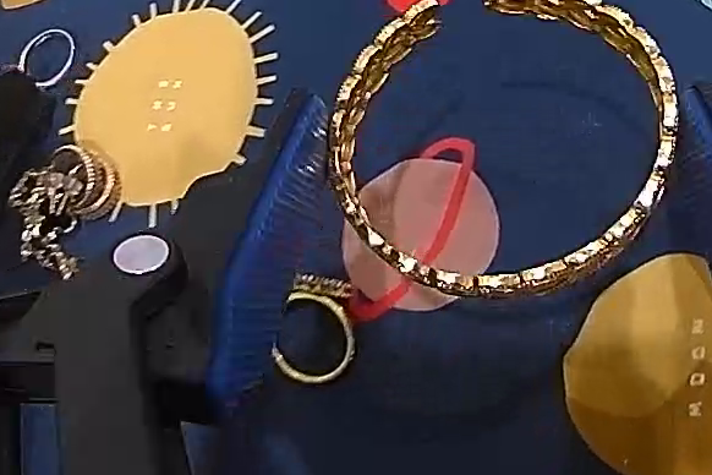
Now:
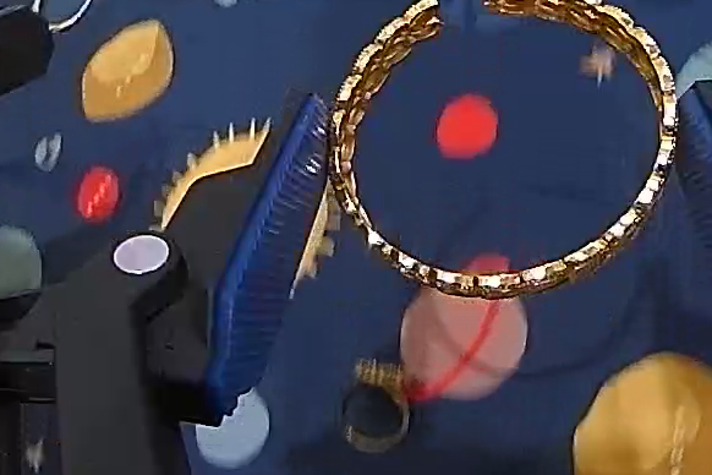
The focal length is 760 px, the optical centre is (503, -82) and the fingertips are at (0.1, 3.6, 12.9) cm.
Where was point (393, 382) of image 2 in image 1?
[334, 295]
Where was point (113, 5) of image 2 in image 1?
out of view
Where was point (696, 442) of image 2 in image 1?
out of view
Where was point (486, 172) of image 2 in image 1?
[455, 56]
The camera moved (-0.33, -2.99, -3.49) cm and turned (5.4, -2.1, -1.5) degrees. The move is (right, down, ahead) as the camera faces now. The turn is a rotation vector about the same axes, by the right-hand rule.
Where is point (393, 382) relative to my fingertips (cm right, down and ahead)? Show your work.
Same point in image 1: (334, 295)
Lens distortion: noticeable, but triangulation still works here
With the camera's turn undone = (334, 295) rotated by (-5.4, 2.1, 1.5) degrees = (344, 381)
Shift in x = 344 - 393 = -49 px
Pixels from centre = 344 - 503 = -159 px
Depth = (focal length * move right - pixels from centre * move ahead) / shift = (760 * (-0.33) - (-159) * (-3.49)) / (-49) = (-250.8 - 554.91) / (-49) = -805.71 / (-49) = 16.4 cm
Right of the camera ≈ -2.8 cm
Down from the camera ≈ 11.7 cm
From the fingertips = (right, down, depth) - fingertips = (-2.8, 11.7, 16.4) - (0.1, 3.6, 12.9) = (-2.9, 8.1, 3.5) cm
Between the fingers? no
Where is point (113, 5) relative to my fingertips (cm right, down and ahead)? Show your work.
Same point in image 1: out of view, so can't triangulate
Depth by eye ≈ 30.6 cm
Right of the camera ≈ -17.5 cm
Down from the camera ≈ 3.9 cm
From the fingertips = (right, down, depth) - fingertips = (-17.5, 3.9, 30.6) - (0.1, 3.6, 12.9) = (-17.6, 0.3, 17.7) cm
Between the fingers? no
